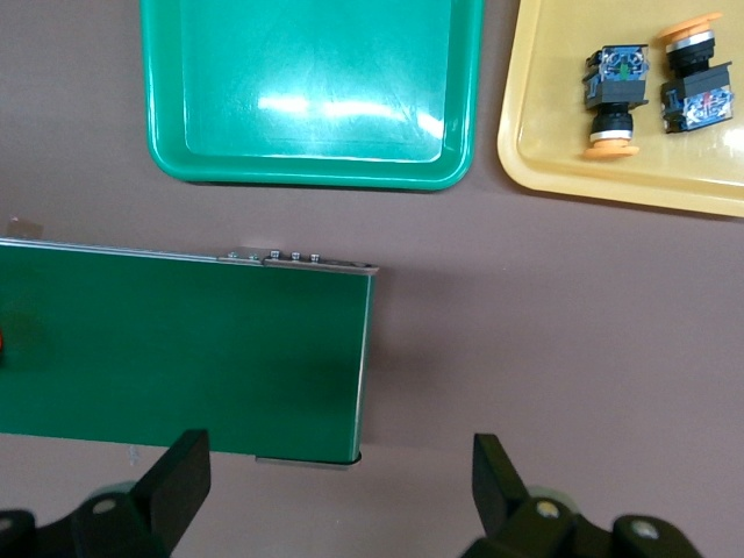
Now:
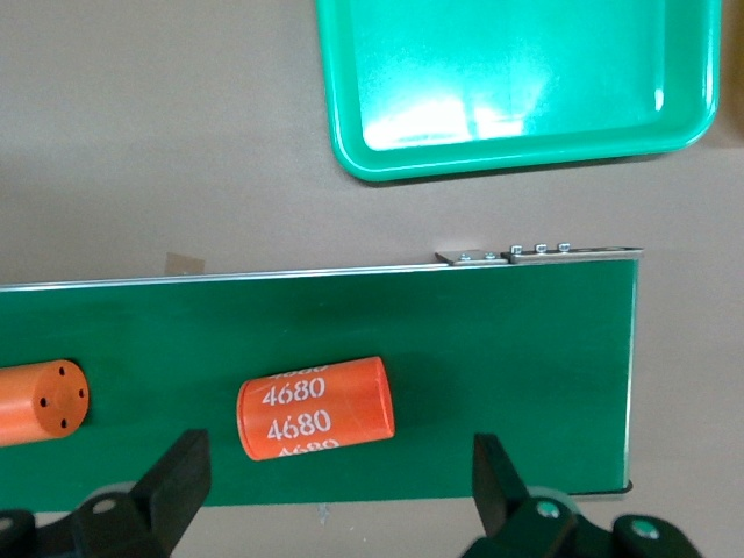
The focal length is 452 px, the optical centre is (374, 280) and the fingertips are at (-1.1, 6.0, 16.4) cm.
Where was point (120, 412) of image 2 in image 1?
out of view
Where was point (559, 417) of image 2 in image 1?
[303, 396]
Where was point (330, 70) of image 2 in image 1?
[149, 82]
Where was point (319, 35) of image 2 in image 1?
[142, 50]
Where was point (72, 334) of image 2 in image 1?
out of view
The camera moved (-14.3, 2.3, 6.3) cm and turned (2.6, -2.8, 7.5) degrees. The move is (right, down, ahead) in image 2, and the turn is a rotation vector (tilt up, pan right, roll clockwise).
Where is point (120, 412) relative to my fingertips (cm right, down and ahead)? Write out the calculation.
In image 1: out of view, so can't triangulate
Depth ≈ 28.0 cm
Right of the camera ≈ -16.0 cm
Down from the camera ≈ 8.2 cm
From the fingertips = (right, down, depth) - fingertips = (-16.0, 8.2, 28.0) - (-1.1, 6.0, 16.4) = (-14.9, 2.2, 11.6) cm
Would the fingertips close on that exact spot? no
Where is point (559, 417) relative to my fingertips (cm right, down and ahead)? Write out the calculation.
In image 1: (303, 396)
Lens distortion: small
Corrected for the turn = (303, 396) rotated by (-2.6, 2.8, -7.5) degrees = (342, 424)
Disparity in x = 342 - 559 = -217 px
Pixels from centre = 342 - 374 = -32 px
Depth = (focal length · move right - pixels from centre · move ahead) / disparity = (452 · (-14.3) - (-32) · 6.3) / (-217) = (-6463.6 - (-201.6)) / (-217) = -6262 / (-217) = 28.9 cm
Right of the camera = (x - centre x) · depth / focal length = (559 - 374) · 28.9 / 452 = 11.8 cm
Down from the camera = (y - centre y) · depth / focal length = (417 - 280) · 28.9 / 452 = 8.8 cm
From the fingertips = (right, down, depth) - fingertips = (11.8, 8.8, 28.9) - (-1.1, 6.0, 16.4) = (12.9, 2.8, 12.5) cm
Would the fingertips close on that exact spot? no
